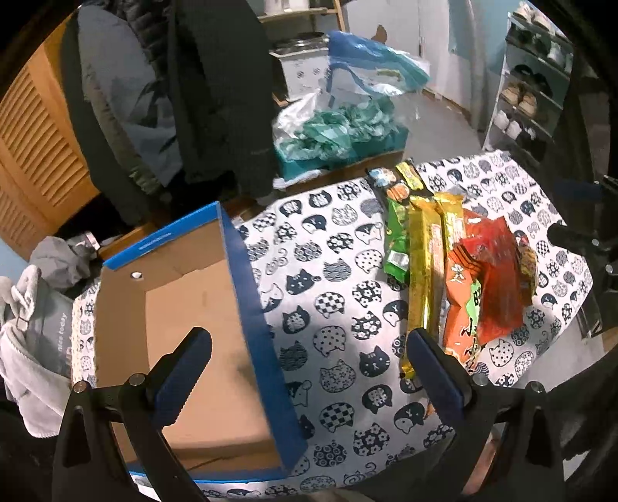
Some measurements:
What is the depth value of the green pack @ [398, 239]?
30.4 cm

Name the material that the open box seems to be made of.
cardboard

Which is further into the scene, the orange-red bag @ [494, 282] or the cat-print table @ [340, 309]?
The cat-print table

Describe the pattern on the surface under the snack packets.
black, white and grey cats

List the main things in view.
An open box, several colourful packets, hanging dark jackets, a plastic bag, a grey-and-white cloth bundle and a shoe rack with shoes.

